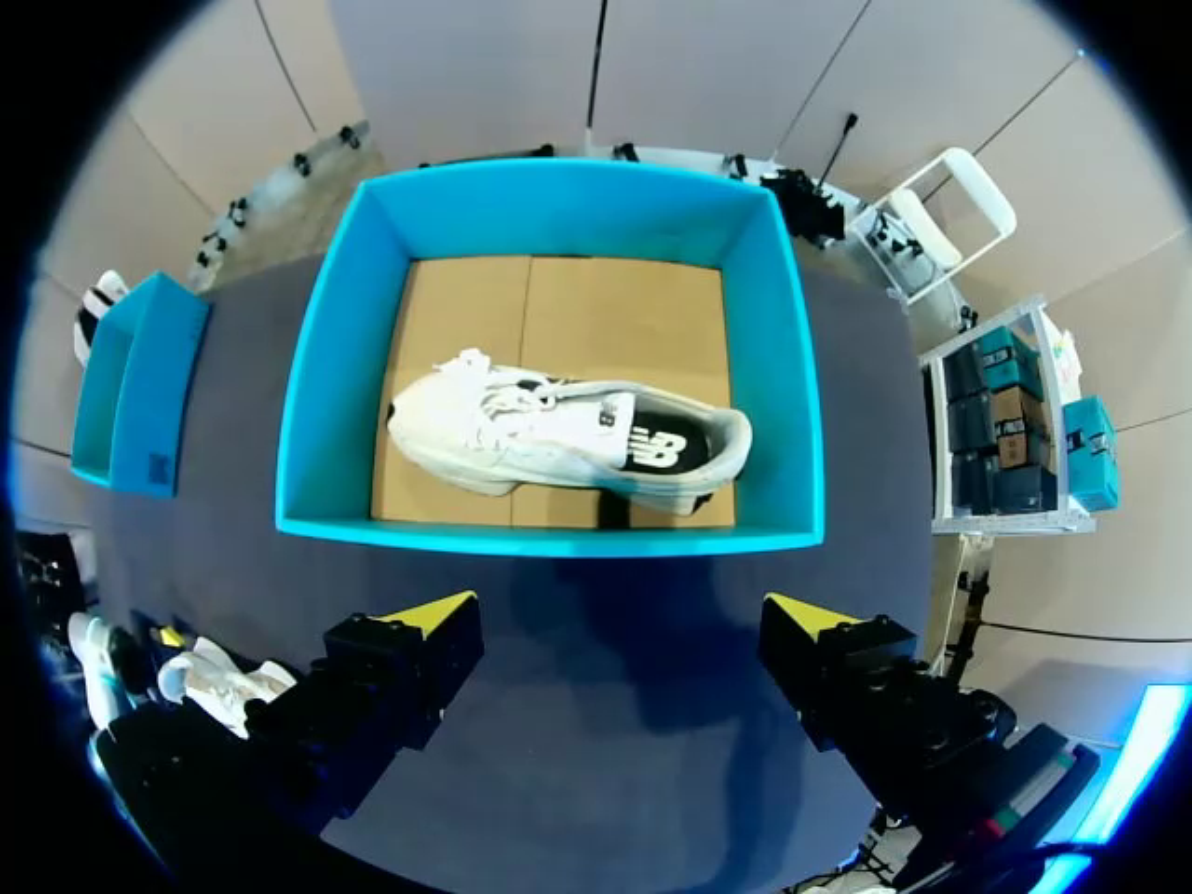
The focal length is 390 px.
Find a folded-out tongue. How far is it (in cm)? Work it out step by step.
Position in the image: (593, 427)
Edges: (540, 417), (628, 431)
Apparent size = sqrt((628 - 540)**2 + (431 - 417)**2) = 89 px
Physical size ~ 6.2 cm
Distance from the camera = focal length * physical size / apparent size = 390 * 6.2 / 89 = 27.2 cm
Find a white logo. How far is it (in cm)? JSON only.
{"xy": [660, 447], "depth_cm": 32.2}
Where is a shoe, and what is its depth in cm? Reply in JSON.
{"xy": [487, 427], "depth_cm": 26.5}
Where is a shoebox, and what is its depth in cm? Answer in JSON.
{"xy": [555, 218], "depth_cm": 32.2}
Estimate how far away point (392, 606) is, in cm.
31.6
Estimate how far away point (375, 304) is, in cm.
30.1
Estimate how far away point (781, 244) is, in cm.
26.7
